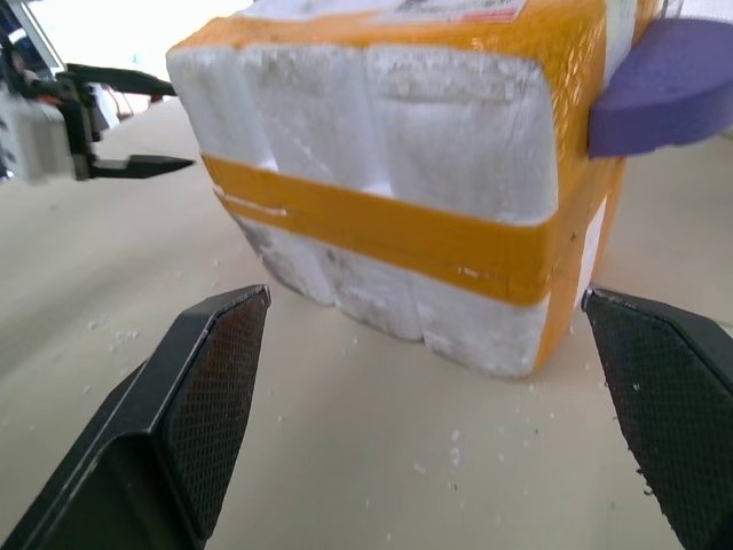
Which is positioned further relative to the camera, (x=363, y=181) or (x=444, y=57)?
(x=363, y=181)

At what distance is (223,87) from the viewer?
0.243 m

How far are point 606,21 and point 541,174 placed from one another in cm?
5.5

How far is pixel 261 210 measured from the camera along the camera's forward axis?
30.5 cm

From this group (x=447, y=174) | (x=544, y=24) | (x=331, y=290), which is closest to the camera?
(x=544, y=24)

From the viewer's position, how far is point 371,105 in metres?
0.187

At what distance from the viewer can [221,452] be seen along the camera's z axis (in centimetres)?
7.3

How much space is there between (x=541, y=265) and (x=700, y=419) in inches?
5.26

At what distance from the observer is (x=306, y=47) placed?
188 millimetres

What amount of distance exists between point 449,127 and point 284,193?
0.431 ft

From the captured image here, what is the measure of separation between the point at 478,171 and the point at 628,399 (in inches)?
4.32

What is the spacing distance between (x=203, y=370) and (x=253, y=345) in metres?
0.024

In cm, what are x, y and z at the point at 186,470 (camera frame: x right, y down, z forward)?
(-2.4, 2.7, 6.1)

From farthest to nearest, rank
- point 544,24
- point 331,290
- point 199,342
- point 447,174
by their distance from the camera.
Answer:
point 331,290, point 447,174, point 544,24, point 199,342

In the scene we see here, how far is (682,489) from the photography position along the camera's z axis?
6.9 cm

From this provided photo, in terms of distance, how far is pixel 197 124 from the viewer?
282 millimetres

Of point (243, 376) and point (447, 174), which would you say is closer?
point (243, 376)

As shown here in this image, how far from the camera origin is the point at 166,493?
0.201 feet

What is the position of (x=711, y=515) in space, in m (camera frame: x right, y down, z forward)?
(0.050, 0.034, 0.063)

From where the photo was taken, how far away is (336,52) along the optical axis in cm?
17.9

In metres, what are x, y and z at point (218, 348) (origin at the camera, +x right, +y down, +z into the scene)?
(-0.023, 0.012, 0.073)

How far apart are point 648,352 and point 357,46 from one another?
147mm

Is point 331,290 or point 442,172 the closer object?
point 442,172
